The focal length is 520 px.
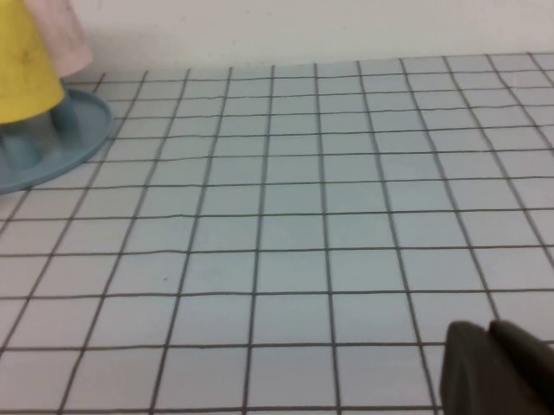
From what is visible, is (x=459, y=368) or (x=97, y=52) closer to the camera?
(x=459, y=368)

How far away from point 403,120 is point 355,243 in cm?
17.1

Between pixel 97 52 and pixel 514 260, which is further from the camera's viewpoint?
pixel 97 52

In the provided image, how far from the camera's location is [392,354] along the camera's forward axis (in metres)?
0.282

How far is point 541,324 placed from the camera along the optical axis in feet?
0.964

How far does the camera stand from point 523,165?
410 millimetres

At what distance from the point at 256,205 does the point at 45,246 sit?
0.486 ft

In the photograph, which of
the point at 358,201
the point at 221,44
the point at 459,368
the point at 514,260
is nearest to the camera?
the point at 459,368

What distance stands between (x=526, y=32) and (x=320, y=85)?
22.7 cm

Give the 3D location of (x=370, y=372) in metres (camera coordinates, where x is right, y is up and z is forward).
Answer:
(0.052, -0.083, 0.274)

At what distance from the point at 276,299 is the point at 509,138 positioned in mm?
259

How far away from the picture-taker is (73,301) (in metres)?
0.320

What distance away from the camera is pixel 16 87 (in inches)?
14.51

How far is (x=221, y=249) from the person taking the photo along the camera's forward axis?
0.350m

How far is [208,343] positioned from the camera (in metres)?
0.292

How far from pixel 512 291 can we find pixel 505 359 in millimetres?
242

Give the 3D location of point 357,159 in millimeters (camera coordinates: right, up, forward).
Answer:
(70, 45, 425)

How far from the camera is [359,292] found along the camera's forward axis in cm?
31.6

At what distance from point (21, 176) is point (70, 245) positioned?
0.320ft

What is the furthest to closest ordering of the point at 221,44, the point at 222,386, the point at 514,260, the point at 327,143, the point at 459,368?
the point at 221,44 > the point at 327,143 > the point at 514,260 > the point at 222,386 > the point at 459,368

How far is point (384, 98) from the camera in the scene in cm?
50.3

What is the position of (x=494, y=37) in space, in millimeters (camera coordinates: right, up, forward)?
(236, 186, 555)

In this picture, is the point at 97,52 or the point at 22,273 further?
the point at 97,52
